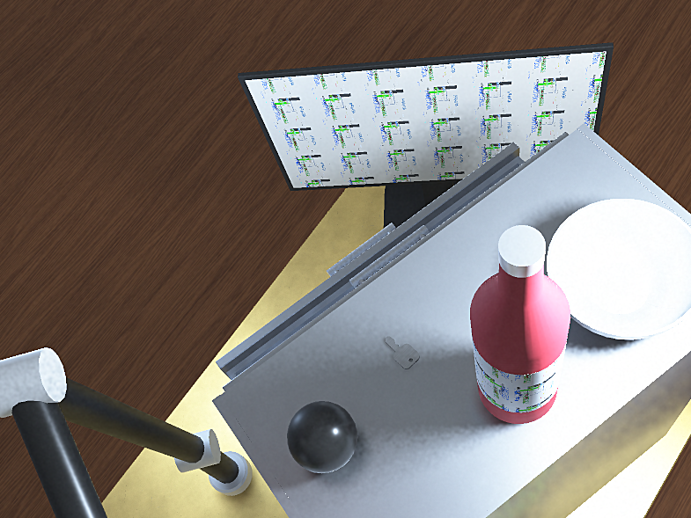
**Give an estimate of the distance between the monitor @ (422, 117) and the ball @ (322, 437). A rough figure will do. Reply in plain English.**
~26 inches

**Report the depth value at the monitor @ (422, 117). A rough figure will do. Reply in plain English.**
About 50 inches from the camera.

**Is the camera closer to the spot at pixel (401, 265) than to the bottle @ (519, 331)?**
no

